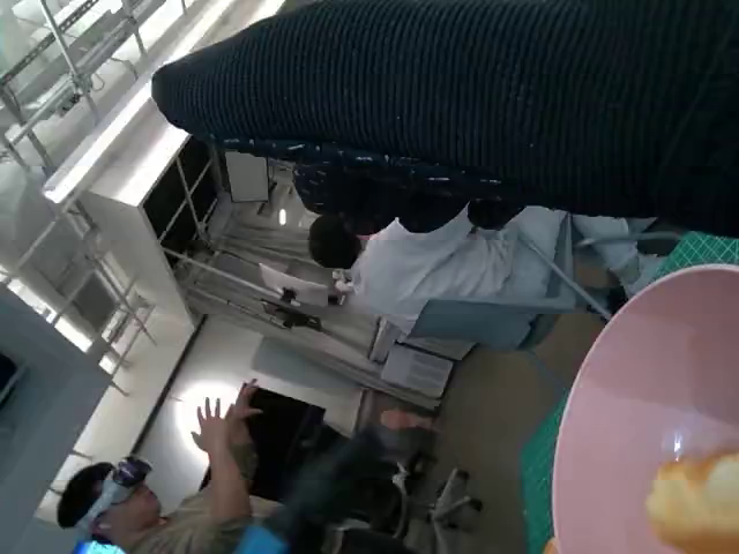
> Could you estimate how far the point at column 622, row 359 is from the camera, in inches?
12.3 in from the camera.
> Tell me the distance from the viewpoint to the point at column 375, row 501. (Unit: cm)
Close to 253.8 cm.
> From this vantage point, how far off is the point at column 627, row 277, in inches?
Approximately 56.4 in.
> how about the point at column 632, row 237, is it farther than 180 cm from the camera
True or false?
false
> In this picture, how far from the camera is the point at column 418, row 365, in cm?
401.1 cm.
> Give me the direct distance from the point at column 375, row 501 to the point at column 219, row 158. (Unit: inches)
Somewhere around 144.2 in.
